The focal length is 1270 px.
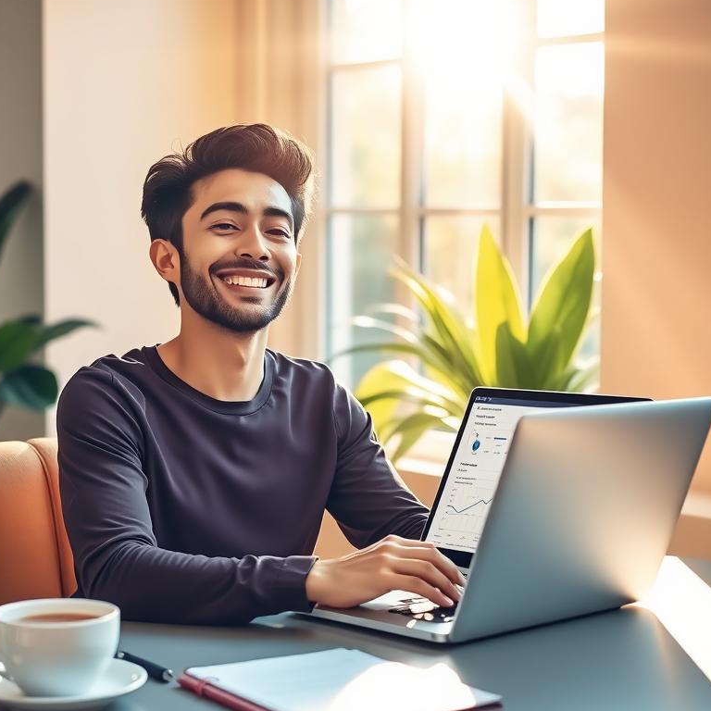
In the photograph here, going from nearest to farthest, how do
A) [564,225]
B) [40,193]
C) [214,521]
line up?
[214,521] → [564,225] → [40,193]

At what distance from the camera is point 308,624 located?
142 centimetres

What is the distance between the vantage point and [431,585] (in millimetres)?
1399

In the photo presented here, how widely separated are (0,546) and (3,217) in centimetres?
192

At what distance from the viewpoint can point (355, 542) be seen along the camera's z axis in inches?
77.4

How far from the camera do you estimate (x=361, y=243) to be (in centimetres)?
354

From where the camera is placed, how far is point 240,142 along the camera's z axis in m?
1.87

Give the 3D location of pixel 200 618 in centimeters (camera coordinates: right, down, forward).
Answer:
(-17, 29, 140)

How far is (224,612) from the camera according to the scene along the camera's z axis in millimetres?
1400

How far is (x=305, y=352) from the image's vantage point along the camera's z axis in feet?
12.0

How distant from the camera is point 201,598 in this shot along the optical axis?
140 cm

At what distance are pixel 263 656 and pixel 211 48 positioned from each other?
105 inches

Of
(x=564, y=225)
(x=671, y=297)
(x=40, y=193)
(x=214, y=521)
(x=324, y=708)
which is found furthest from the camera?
(x=40, y=193)

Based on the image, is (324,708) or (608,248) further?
(608,248)

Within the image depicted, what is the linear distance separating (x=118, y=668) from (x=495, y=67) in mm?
2267

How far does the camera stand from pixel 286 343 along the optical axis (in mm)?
3676

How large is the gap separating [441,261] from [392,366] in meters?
0.49

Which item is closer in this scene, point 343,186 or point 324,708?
point 324,708

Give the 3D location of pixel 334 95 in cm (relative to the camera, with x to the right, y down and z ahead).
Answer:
(-6, -73, 360)

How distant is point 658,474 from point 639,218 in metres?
1.23

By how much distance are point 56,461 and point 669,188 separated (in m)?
1.30

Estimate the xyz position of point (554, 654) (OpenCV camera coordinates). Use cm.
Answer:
(20, 31, 130)

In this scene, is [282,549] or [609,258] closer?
[282,549]
